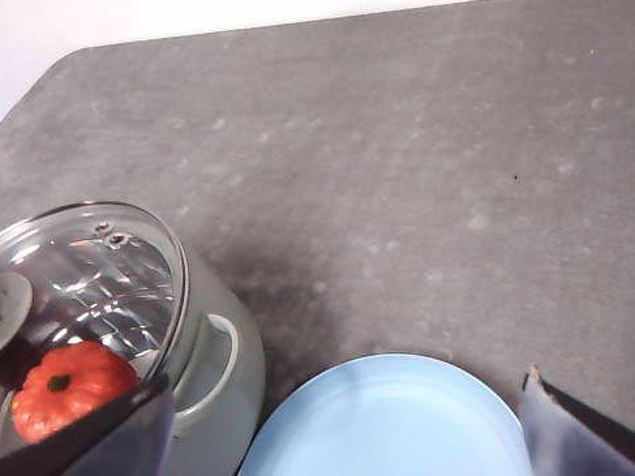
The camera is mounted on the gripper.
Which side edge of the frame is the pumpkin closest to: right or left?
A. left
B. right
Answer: A.
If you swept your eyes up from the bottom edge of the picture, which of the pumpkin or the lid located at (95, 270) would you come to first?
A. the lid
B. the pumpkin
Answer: B.
